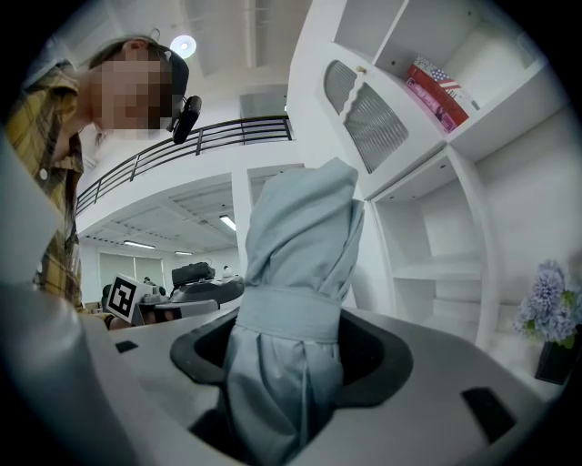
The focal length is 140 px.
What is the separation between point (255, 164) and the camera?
1644 millimetres

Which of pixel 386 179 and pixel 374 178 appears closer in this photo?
pixel 386 179

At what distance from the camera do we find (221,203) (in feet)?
8.826

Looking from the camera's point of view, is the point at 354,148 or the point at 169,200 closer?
the point at 354,148

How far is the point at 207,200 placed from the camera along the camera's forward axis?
2.458 metres

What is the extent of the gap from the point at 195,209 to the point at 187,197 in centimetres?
53.2

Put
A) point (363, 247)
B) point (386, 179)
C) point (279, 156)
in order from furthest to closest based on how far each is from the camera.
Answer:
point (279, 156), point (363, 247), point (386, 179)

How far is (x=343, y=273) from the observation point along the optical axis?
89 mm

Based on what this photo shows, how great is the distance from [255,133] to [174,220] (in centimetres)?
270.9

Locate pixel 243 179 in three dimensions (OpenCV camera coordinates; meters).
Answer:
(-0.590, -0.711, 1.584)

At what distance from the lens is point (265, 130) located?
202.1cm

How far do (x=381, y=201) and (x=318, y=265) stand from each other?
0.432 meters

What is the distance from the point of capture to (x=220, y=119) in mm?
2107

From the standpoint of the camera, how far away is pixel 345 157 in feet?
2.749

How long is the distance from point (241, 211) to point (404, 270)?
1528 millimetres

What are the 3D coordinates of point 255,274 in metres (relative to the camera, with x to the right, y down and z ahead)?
(-0.023, 0.024, 0.084)

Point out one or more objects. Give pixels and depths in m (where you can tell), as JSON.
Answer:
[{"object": "umbrella", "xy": [296, 301], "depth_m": 0.078}, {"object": "open shelves", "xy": [436, 265]}]

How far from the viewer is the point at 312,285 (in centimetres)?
8.2
